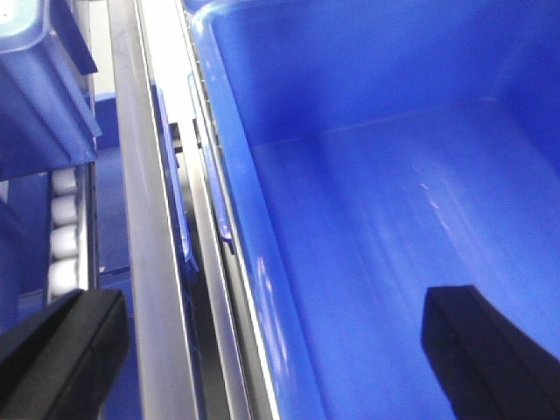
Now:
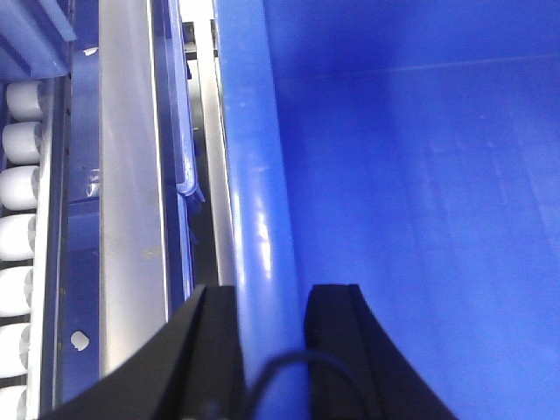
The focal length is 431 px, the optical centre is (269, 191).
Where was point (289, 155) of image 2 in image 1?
[260, 197]
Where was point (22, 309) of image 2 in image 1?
hidden
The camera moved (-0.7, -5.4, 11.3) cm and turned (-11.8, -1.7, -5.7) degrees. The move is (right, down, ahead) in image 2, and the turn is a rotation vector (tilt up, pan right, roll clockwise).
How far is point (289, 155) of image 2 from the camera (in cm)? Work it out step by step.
Match in image 1: (260, 197)
Lens distortion: small
With the camera's turn undone = (260, 197) rotated by (11.8, 1.7, 5.7) degrees = (277, 107)
Disparity in y = 107 - 155 = -48 px
Pixels from centre = 107 - 191 = -84 px
Depth = (focal length * move down - pixels from centre * move ahead) / disparity = (431 * (-5.4) - (-84) * 11.3) / (-48) = (-2327.4 - (-949.2)) / (-48) = -1378.2 / (-48) = 28.7 cm
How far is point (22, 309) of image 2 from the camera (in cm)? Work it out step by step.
Match in image 1: hidden, so can't triangulate
Depth ≈ 27.5 cm
